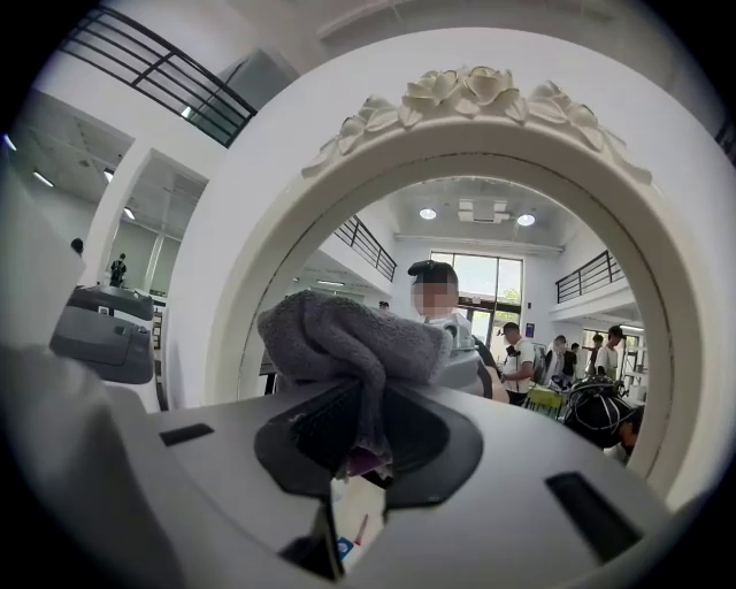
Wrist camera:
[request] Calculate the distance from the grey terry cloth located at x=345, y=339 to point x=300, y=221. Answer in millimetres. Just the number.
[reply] 137
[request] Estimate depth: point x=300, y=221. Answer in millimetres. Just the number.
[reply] 168
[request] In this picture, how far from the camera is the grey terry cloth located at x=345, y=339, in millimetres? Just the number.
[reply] 99
